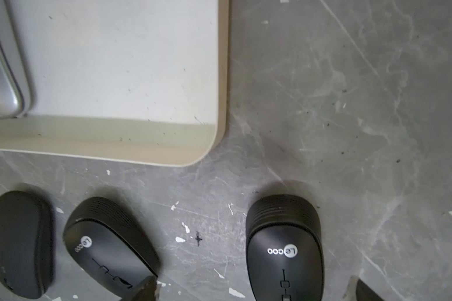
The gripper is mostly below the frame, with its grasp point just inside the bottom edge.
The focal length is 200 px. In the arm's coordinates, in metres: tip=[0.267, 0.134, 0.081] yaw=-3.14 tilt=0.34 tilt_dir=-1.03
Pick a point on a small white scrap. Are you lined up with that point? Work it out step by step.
Small white scrap: at (234, 292)
Where the gripper would land: (263, 239)
Gap right in the image ≈ -0.029 m
Gap up in the image ≈ -0.070 m
Image right, in the arm's axes = (cos(yaw), sin(yaw)) = (cos(-3.14), sin(-3.14)) = (-1.000, -0.002)
Image up, in the arm's axes = (-sin(yaw), cos(yaw)) = (0.002, -1.000)
Move = gap right × image right + gap up × image up = -0.029 × (-1.000, -0.002) + (-0.070) × (0.002, -1.000) = (0.029, 0.070) m
New position = tip + move = (0.267, 0.134) + (0.029, 0.070) = (0.296, 0.204) m
Distance to move = √(0.029² + 0.070²) = 0.076 m
Lined up (within 0.02 m)? 0.076 ≥ 0.02, so no
